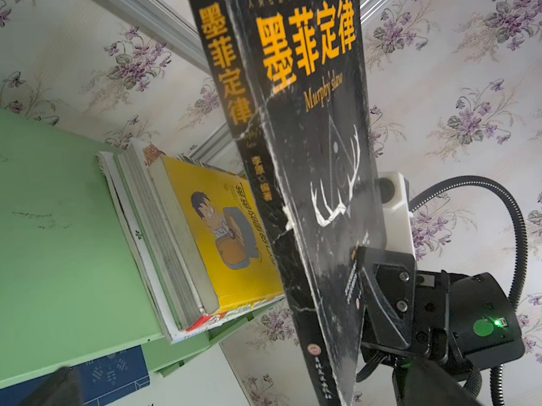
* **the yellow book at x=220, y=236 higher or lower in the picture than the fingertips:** higher
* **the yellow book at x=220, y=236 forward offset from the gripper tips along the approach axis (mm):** 209
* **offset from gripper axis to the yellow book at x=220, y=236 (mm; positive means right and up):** (-27, -97)
